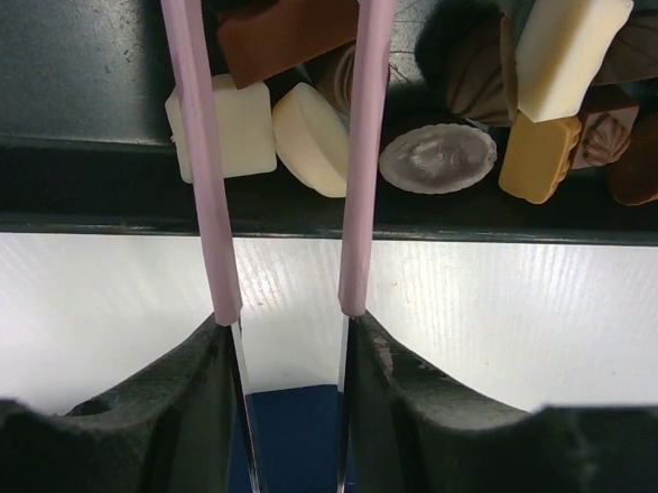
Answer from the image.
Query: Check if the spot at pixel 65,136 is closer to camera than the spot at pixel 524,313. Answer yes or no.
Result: yes
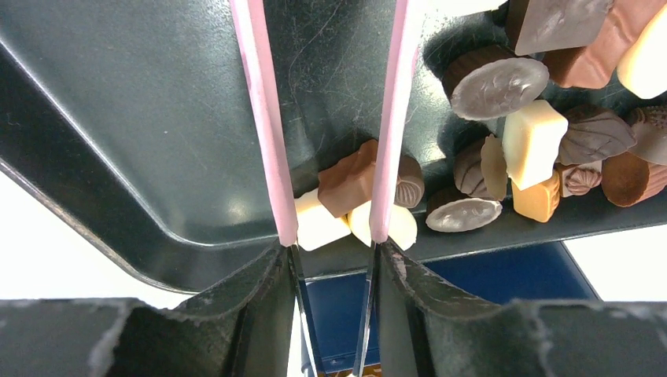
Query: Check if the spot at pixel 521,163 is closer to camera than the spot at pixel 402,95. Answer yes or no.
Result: no
